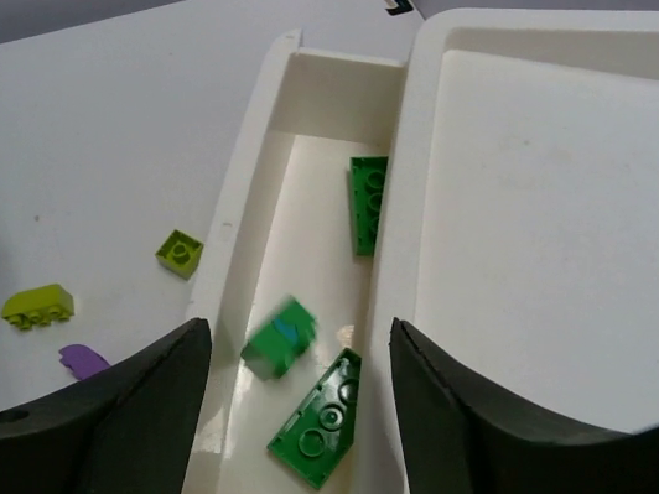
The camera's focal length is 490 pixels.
Q1. Along the gripper's forward direction, how far do the fingertips have left to the green brick at 180,251?
A1. 22.0 cm

Q2. What is the projected distance from the fingertips to the lime studded plastic brick at 48,303 along the approach direction?
A2. 15.4 cm

Q3. Sideways move to line up with the lime studded plastic brick at 48,303, please.
A3. Left 22.2 cm

Q4. How far is the green brick at 180,251 laterally from where the fingertips are?
A4. Left 12.5 cm

